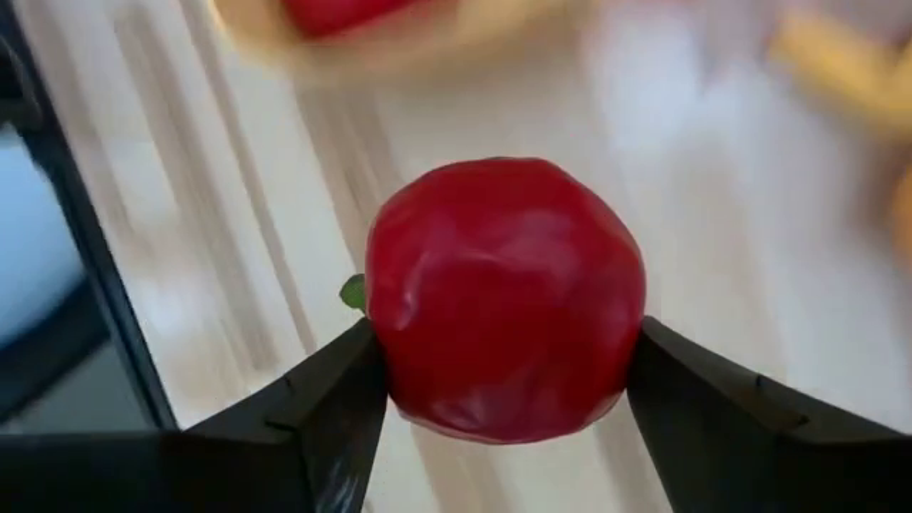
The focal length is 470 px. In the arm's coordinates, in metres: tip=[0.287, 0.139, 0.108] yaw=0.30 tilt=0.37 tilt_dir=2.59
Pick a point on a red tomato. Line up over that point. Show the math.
Red tomato: pixel (498, 298)
Spot straight below the gripper: (506, 338)
Offset right in the image ≈ 0.002 m
Offset up in the image ≈ 0.013 m
Image right, in the arm's axes = (cos(yaw), sin(yaw)) = (cos(0.30), sin(0.30)) = (0.955, 0.296)
Image up, in the arm's axes = (-sin(yaw), cos(yaw)) = (-0.296, 0.955)
Move = offset right · image right + offset up · image up = 0.002 · (0.955, 0.296) + 0.013 · (-0.296, 0.955) = (-0.002, 0.013) m
New position = tip + move = (0.287, 0.139) + (-0.002, 0.013) = (0.285, 0.152) m
Distance to move = √((-0.002)² + 0.013²) = 0.013 m
Lined up before the move (within 0.02 m)? 0.013 < 0.02, so yes
